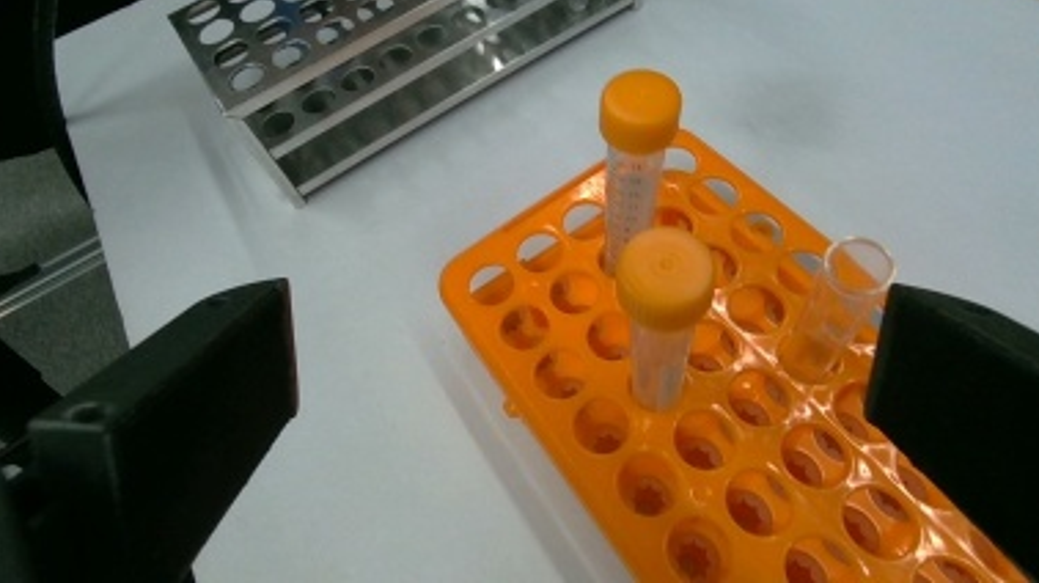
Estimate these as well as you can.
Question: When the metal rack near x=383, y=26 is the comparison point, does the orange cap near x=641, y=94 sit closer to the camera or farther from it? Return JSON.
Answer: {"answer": "closer"}

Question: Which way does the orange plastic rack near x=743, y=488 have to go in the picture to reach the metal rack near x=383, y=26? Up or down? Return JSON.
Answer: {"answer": "up"}

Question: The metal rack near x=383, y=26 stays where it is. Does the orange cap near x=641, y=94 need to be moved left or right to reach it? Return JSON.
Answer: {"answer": "left"}

